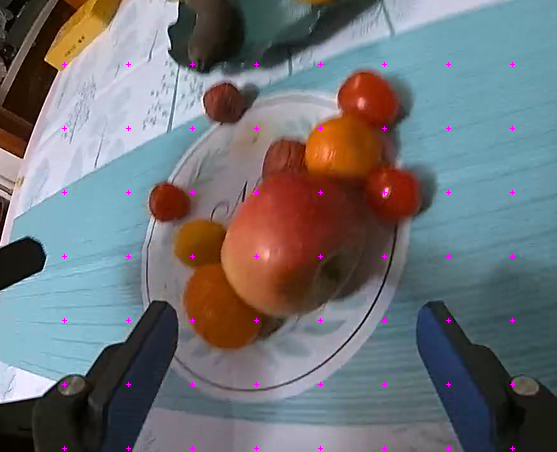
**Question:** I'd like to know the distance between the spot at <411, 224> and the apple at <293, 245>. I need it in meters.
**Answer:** 0.070m.

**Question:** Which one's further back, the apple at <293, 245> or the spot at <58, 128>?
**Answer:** The spot at <58, 128>.

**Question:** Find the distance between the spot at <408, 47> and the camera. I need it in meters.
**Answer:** 0.218m.

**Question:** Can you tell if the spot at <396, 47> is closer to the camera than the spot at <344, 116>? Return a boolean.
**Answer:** False

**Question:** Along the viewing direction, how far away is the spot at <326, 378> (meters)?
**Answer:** 0.184m.

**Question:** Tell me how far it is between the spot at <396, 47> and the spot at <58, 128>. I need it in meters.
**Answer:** 0.529m.

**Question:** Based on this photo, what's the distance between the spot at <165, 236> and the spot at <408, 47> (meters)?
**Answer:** 0.218m.

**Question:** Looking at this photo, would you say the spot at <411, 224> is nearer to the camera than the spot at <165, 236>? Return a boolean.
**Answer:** True

